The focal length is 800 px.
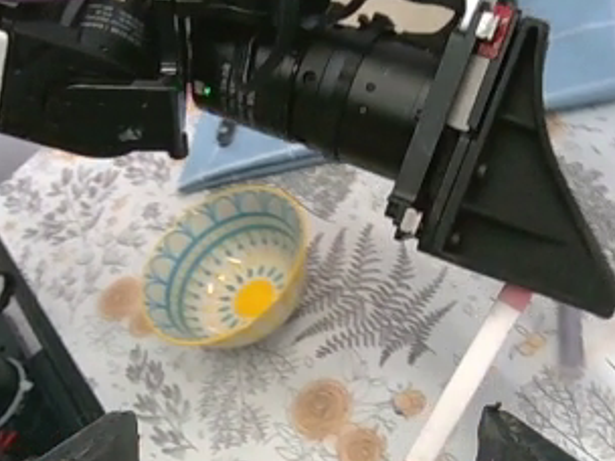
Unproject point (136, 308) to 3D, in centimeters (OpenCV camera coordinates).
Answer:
(-13.0, 6.0, 60.3)

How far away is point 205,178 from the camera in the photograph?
64.8cm

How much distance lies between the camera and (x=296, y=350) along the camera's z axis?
0.51 metres

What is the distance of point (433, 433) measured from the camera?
34.6cm

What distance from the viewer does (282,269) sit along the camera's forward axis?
0.55 m

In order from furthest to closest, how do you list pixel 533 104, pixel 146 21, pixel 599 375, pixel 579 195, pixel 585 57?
pixel 585 57 → pixel 579 195 → pixel 599 375 → pixel 146 21 → pixel 533 104

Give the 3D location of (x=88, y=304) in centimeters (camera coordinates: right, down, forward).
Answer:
(-17.4, 5.9, 63.0)

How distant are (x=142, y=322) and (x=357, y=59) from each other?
0.32 m

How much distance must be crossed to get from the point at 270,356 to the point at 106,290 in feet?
0.59

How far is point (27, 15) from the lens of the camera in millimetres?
332

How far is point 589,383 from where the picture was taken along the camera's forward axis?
0.42 m

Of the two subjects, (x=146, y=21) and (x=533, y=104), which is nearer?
(x=533, y=104)

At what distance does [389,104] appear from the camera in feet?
1.08

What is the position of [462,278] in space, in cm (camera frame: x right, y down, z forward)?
(9.6, 3.0, 49.4)

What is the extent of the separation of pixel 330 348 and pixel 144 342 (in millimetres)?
153

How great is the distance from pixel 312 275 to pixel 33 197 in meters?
0.34

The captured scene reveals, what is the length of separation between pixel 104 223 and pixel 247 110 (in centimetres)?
36.5

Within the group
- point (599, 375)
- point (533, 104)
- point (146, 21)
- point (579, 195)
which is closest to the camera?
point (533, 104)

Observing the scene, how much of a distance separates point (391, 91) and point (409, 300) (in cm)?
20.0

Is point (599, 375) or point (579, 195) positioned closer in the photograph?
point (599, 375)

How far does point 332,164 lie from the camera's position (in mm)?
607

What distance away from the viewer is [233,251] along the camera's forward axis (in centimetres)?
56.5

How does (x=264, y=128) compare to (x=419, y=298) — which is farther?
(x=419, y=298)
